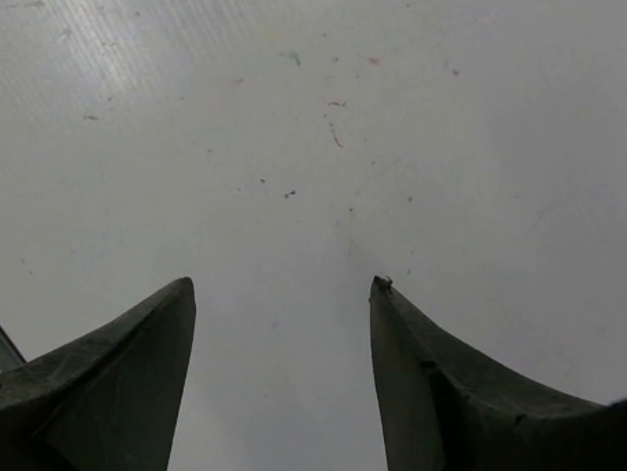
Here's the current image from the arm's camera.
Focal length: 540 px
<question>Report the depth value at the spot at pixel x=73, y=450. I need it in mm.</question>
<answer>72 mm, roughly.</answer>
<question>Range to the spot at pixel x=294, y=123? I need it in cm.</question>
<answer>The spot at pixel x=294, y=123 sits about 27.6 cm away.</answer>
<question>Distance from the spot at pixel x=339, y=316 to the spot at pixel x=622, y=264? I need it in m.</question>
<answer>Estimated: 0.159 m.</answer>
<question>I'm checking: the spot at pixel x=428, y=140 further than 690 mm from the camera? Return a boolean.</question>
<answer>False</answer>
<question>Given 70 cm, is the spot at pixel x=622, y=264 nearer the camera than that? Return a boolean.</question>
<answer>True</answer>
